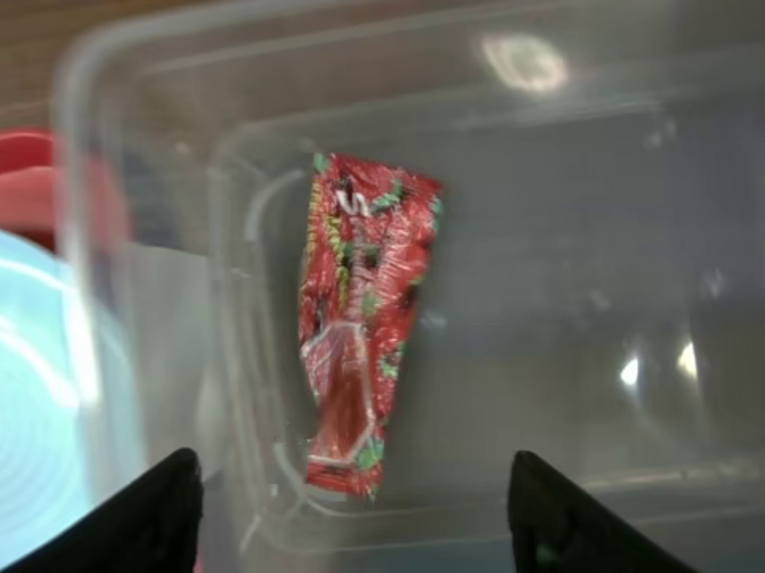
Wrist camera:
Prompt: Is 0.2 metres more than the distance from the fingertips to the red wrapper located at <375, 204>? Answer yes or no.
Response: Yes

